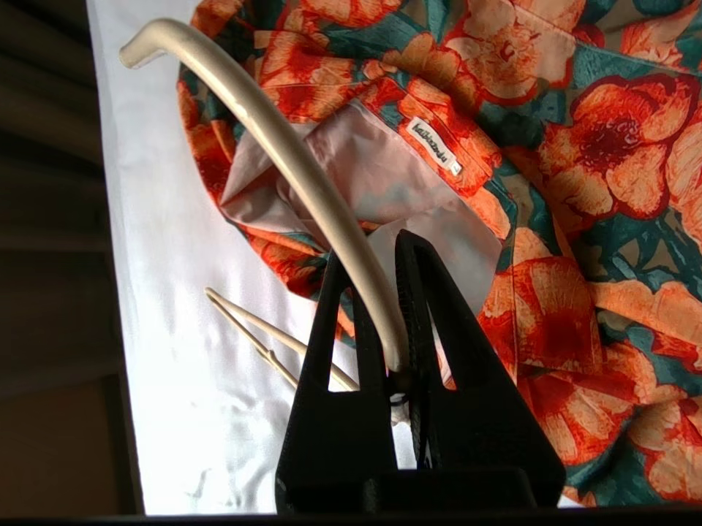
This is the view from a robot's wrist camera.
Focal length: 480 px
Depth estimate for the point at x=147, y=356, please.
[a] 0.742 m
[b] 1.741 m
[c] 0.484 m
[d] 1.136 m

[c]

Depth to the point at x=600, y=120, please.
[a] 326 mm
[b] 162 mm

[a]

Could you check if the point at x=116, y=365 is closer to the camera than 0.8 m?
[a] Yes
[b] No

[b]

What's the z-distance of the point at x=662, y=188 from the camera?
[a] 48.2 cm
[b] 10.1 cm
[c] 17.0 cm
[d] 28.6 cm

[d]

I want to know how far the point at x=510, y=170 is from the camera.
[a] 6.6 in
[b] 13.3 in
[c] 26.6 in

[b]

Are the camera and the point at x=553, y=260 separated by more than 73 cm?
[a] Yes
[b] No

[b]

